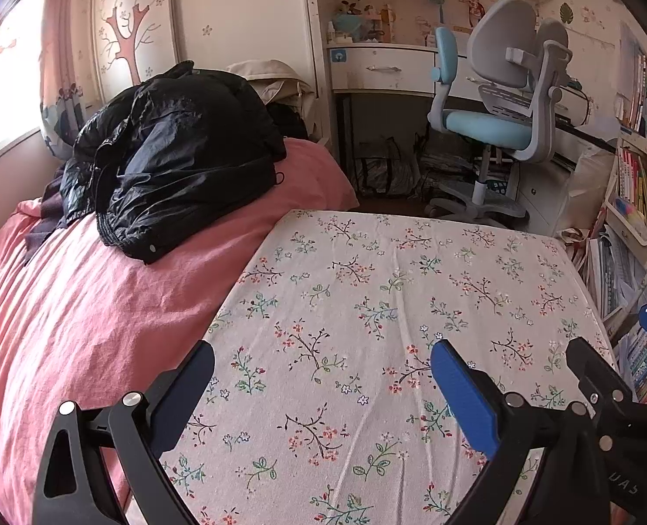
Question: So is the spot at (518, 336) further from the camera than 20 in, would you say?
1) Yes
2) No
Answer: 2)

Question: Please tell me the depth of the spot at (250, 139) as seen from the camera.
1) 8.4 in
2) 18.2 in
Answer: 2)

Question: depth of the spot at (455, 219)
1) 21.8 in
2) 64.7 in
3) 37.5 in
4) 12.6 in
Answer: 3)

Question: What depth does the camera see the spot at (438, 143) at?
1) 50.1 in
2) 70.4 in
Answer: 1)

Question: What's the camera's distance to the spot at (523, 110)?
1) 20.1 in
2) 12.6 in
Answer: 1)

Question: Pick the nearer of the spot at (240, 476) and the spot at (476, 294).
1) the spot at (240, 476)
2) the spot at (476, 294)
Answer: 1)

